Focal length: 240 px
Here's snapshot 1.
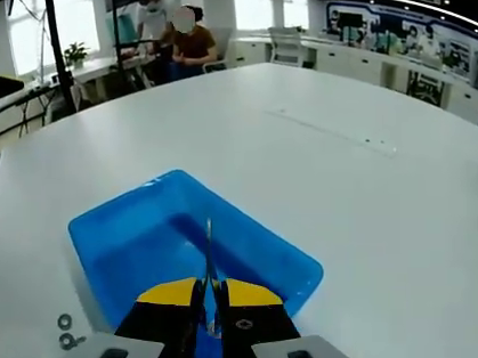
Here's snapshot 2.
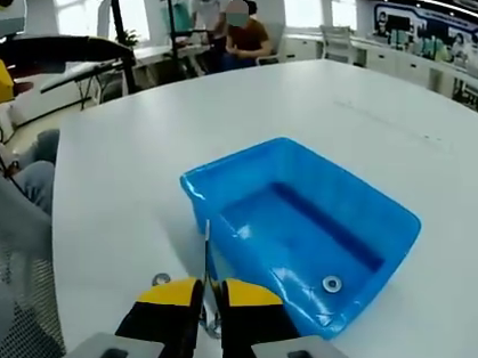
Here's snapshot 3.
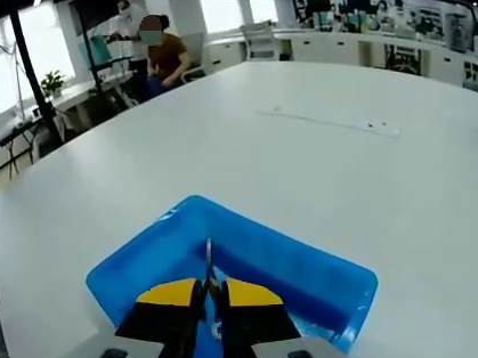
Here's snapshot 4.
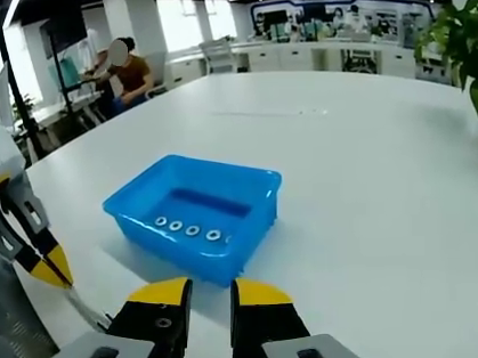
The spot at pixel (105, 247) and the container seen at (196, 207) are 12.7 cm apart.
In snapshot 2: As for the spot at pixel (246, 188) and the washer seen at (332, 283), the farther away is the spot at pixel (246, 188).
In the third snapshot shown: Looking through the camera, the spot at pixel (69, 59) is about 295.3 cm away.
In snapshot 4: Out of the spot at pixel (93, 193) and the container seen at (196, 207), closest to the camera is the container seen at (196, 207).
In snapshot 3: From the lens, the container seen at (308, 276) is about 15.6 cm away.
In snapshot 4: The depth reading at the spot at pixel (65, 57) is 135.9 cm.
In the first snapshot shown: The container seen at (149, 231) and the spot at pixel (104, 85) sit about 279.7 cm from each other.
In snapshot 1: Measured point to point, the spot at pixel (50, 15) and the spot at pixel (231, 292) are 94.7 cm apart.
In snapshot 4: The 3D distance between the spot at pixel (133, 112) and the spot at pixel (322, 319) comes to 86.0 cm.
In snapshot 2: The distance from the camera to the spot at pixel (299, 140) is 35.4 cm.
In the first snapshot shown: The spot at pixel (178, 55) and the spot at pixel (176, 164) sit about 193.4 cm from each other.
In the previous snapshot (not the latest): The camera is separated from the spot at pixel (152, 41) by 162.4 cm.
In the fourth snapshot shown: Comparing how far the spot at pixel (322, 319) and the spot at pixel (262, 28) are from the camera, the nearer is the spot at pixel (322, 319).
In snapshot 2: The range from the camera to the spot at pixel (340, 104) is 49.0 cm.
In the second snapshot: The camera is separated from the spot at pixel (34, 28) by 220.9 cm.
